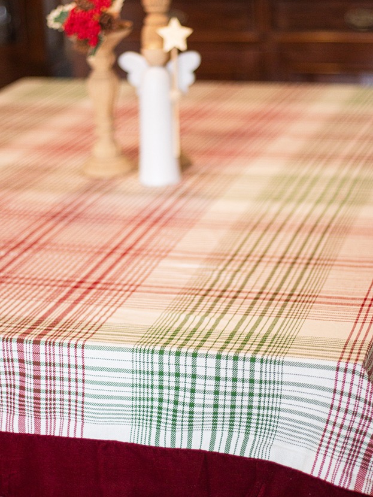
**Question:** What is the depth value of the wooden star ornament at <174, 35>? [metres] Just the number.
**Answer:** 1.84

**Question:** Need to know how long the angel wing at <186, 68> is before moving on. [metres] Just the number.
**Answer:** 0.07

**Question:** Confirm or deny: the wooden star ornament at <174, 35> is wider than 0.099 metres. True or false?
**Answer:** False

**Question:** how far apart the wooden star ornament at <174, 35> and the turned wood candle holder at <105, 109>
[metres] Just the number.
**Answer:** 0.20

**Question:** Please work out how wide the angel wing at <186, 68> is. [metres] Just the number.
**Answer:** 0.04

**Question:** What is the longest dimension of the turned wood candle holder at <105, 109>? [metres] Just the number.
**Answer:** 0.24

